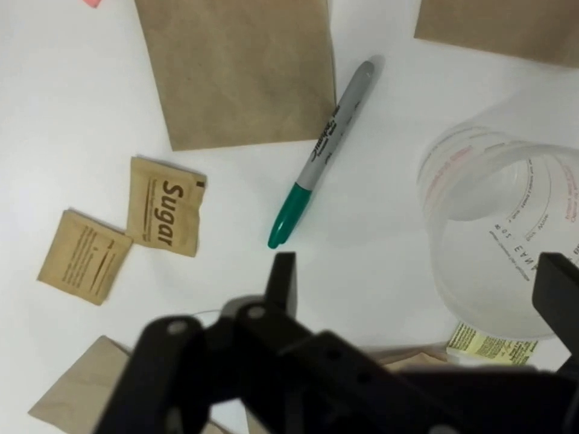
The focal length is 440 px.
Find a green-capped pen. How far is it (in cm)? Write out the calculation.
Position in the image: (320, 154)
Endpoints: (271, 248), (372, 62)
Size in pixels = √((372 − 271)² + (248 − 62)²) = 212 px
Physical size ≈ 13.6 cm
Distance = focal length × physical size ÷ size in pixels = 440 × 13.6 ÷ 212 = 28.2 cm
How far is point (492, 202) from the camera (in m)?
0.286
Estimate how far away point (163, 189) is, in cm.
28.8
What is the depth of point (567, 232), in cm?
23.9
